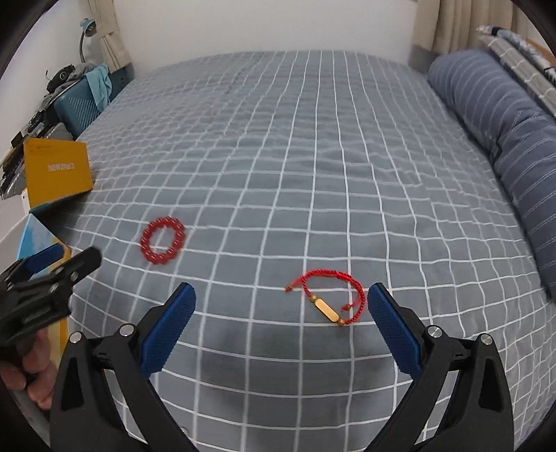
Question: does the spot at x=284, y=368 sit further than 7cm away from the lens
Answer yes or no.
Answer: yes

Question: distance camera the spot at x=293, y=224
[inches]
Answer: 10.4

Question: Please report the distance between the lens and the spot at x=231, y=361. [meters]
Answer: 0.170

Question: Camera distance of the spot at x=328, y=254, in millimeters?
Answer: 236

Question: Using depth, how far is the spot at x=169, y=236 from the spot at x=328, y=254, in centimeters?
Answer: 20.7

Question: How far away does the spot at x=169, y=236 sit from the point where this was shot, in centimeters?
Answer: 25.9

